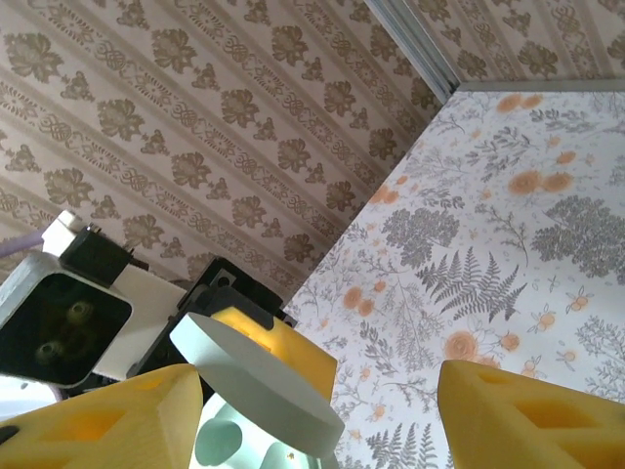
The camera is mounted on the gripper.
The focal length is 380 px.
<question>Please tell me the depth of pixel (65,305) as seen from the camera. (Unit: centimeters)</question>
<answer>About 14.3 cm from the camera.</answer>
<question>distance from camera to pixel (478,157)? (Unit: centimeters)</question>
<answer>60.1 cm, roughly.</answer>
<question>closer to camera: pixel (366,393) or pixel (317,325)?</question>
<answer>Going with pixel (366,393).</answer>
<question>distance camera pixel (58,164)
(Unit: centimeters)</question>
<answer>Approximately 60.6 cm.</answer>
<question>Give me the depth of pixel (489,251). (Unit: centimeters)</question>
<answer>Its depth is about 49.1 cm.</answer>
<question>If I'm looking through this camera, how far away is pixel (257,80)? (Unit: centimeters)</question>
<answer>Roughly 67.6 cm.</answer>
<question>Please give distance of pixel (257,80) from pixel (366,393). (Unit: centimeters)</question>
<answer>Around 54.2 cm.</answer>
